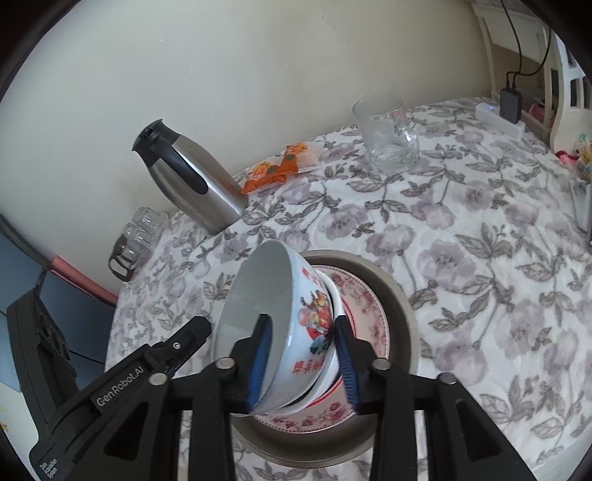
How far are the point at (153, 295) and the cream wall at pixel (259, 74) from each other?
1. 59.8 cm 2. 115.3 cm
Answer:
1
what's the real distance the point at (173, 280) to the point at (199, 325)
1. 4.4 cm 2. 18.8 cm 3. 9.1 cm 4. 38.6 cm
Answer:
4
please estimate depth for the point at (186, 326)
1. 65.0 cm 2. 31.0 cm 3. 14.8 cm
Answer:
3
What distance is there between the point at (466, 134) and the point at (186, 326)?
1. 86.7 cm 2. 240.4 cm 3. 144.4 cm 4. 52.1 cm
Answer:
4
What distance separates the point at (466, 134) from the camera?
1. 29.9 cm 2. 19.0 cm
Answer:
1
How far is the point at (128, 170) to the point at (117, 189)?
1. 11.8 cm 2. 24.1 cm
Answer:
1
